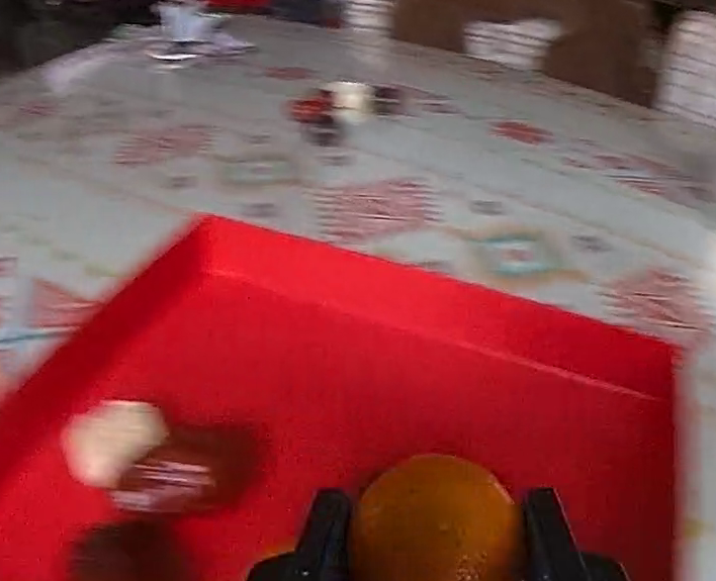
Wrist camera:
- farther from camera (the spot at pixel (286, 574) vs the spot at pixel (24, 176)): the spot at pixel (24, 176)
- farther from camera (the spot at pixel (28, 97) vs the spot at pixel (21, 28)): the spot at pixel (21, 28)
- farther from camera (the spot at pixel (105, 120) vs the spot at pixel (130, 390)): the spot at pixel (105, 120)
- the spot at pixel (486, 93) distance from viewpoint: 59.8 centimetres
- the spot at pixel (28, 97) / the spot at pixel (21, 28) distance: 313.1 centimetres
